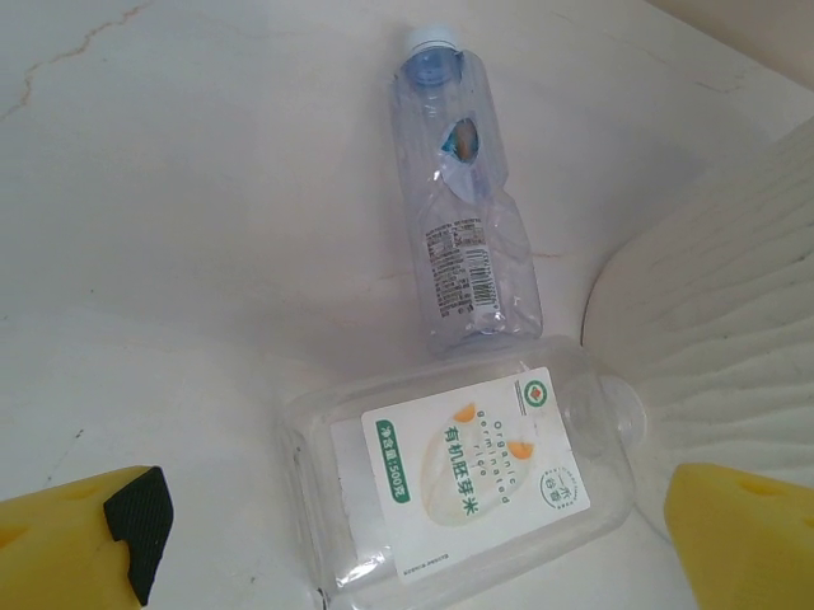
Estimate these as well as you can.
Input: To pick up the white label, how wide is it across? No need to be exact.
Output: ~0.06 meters
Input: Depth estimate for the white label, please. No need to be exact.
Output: ~0.19 meters
